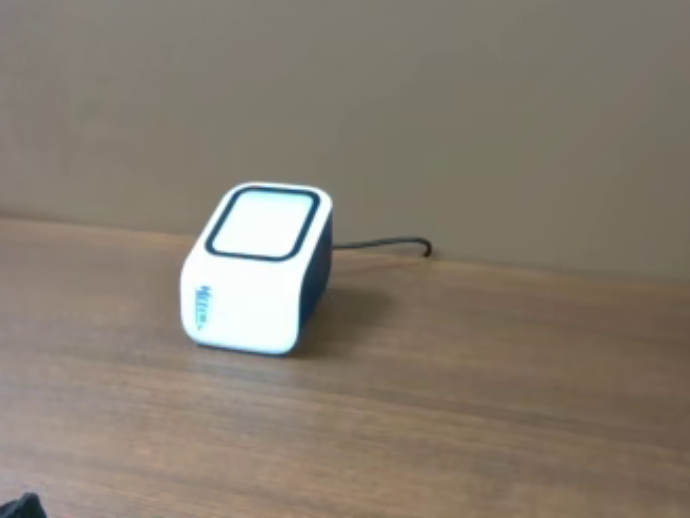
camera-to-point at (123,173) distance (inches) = 28
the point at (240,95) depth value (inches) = 25
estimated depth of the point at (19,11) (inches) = 26
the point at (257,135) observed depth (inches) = 25
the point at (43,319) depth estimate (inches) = 21
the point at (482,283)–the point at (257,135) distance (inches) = 10
